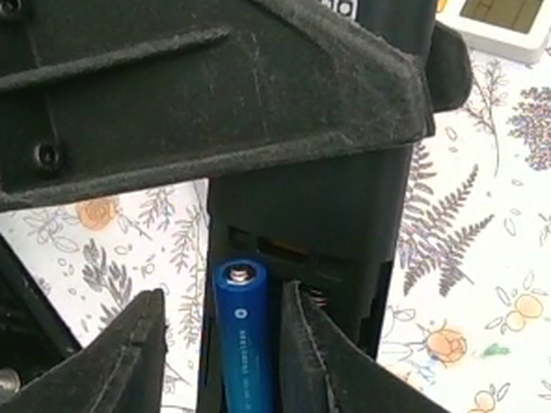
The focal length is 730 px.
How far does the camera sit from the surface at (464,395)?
363 mm
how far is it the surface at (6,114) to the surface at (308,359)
74 mm
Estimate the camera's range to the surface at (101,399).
89 mm
